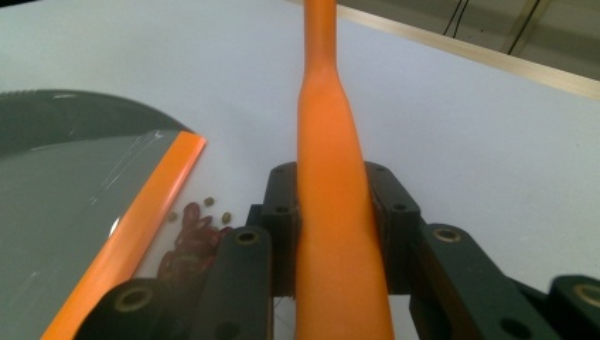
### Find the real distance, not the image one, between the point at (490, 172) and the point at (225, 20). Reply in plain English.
The distance is about 31.7 cm.

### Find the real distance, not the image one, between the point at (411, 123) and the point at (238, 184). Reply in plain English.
The distance is about 13.8 cm.

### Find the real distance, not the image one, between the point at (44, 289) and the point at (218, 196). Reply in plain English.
The distance is about 8.6 cm.

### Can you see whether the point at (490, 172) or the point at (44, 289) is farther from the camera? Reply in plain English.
The point at (490, 172) is deeper.

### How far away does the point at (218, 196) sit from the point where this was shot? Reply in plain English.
Maybe 17.5 cm.

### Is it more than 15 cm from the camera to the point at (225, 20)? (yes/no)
Yes

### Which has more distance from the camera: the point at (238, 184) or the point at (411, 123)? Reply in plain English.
The point at (411, 123) is farther.

